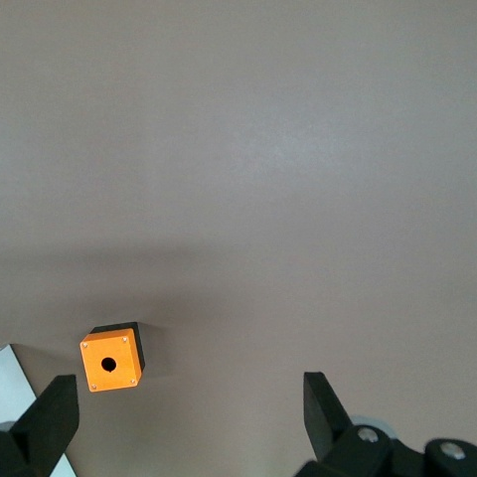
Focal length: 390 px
> The orange box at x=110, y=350: how far in front of the fingers, along the direction the hand points? [cm] Use a full sentence.
Along where the gripper points, the separation between its tips and the orange box is 37.3 centimeters.
> Figure out whether the orange box lies left or right of the hand. Use a full sentence.
With respect to the fingers, the orange box is located on the left.
